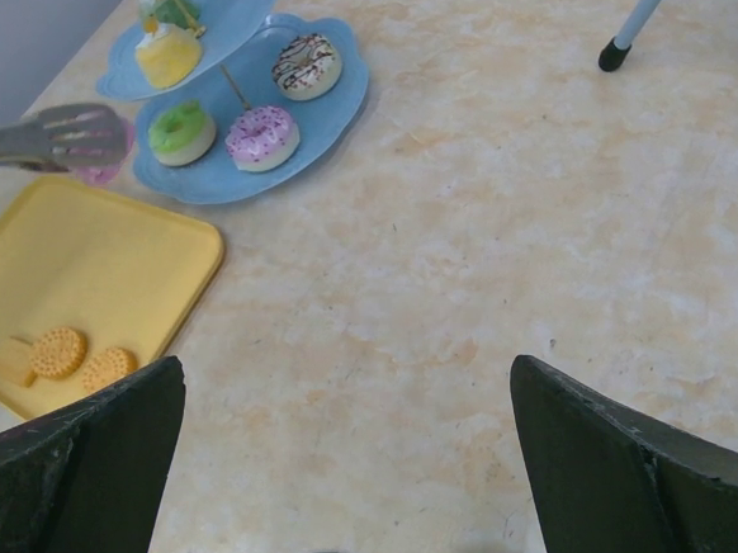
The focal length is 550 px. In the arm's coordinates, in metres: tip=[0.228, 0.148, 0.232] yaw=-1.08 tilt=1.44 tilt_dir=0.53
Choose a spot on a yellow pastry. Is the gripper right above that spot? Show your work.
Yellow pastry: pixel (169, 47)
Going straight down, the gripper lands at: (461, 517)
Error right in the image ≈ -0.182 m
Error up in the image ≈ 0.345 m
Image right, in the arm's axes = (cos(yaw), sin(yaw)) = (cos(-1.08), sin(-1.08)) = (0.471, -0.882)
Image up, in the arm's axes = (-sin(yaw), cos(yaw)) = (0.882, 0.471)
Move = error right × image right + error up × image up = -0.182 × (0.471, -0.882) + 0.345 × (0.882, 0.471) = (0.219, 0.323) m
New position = tip + move = (0.228, 0.148) + (0.219, 0.323) = (0.447, 0.471) m
Distance to move = √(0.219² + 0.323²) = 0.390 m
Lined up (within 0.02 m)? 0.390 ≥ 0.02, so no
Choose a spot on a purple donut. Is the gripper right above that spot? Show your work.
Purple donut: pixel (259, 132)
Going straight down, the gripper lands at: (461, 517)
Error right in the image ≈ -0.145 m
Error up in the image ≈ 0.333 m
Image right, in the arm's axes = (cos(yaw), sin(yaw)) = (cos(-1.08), sin(-1.08)) = (0.471, -0.882)
Image up, in the arm's axes = (-sin(yaw), cos(yaw)) = (0.882, 0.471)
Move = error right × image right + error up × image up = -0.145 × (0.471, -0.882) + 0.333 × (0.882, 0.471) = (0.225, 0.285) m
New position = tip + move = (0.228, 0.148) + (0.225, 0.285) = (0.453, 0.433) m
Distance to move = √(0.225² + 0.285²) = 0.363 m
Lined up (within 0.02 m)? 0.363 ≥ 0.02, so no
